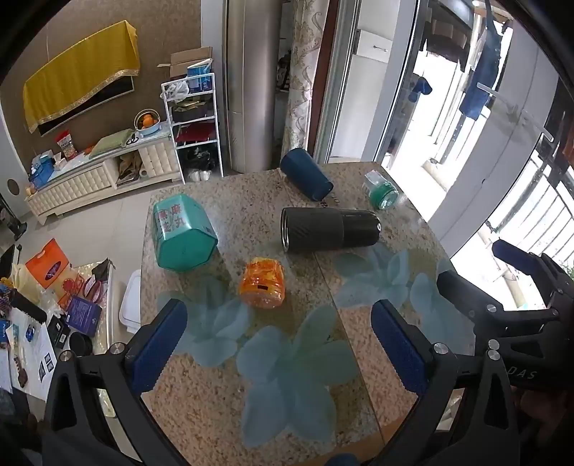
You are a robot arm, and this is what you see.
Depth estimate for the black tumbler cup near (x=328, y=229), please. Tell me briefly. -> The estimated depth of the black tumbler cup near (x=328, y=229) from the camera is 30.9 centimetres.
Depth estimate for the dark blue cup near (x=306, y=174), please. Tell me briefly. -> The estimated depth of the dark blue cup near (x=306, y=174) from the camera is 39.7 centimetres.
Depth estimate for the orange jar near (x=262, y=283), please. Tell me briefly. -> The estimated depth of the orange jar near (x=262, y=283) from the camera is 25.4 centimetres.
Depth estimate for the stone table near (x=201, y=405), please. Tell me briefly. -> The estimated depth of the stone table near (x=201, y=405) from the camera is 20.5 centimetres.
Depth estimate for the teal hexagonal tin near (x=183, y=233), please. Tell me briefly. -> The estimated depth of the teal hexagonal tin near (x=183, y=233) from the camera is 25.6 centimetres.
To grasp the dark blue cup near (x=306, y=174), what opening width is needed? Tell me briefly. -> The width across the dark blue cup near (x=306, y=174) works out to 5.9 centimetres.
